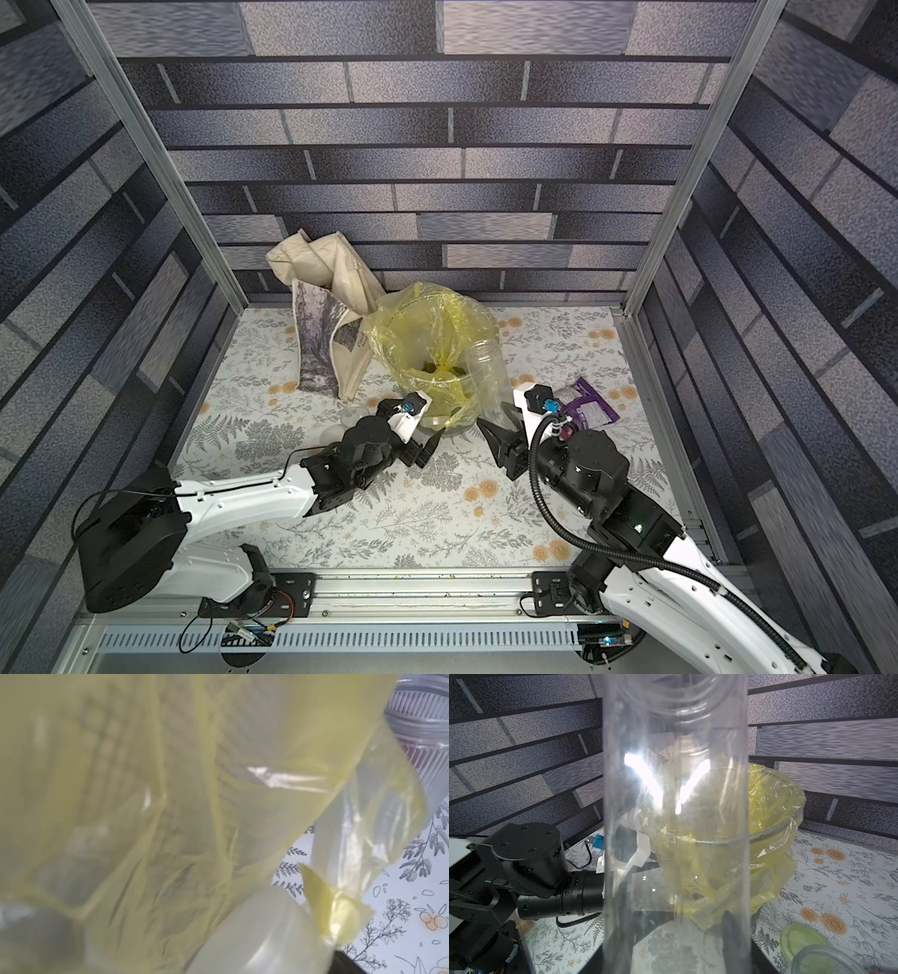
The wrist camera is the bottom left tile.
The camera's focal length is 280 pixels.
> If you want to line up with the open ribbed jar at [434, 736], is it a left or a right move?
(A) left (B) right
B
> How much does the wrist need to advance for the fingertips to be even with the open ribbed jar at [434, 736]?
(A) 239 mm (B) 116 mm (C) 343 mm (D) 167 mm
B
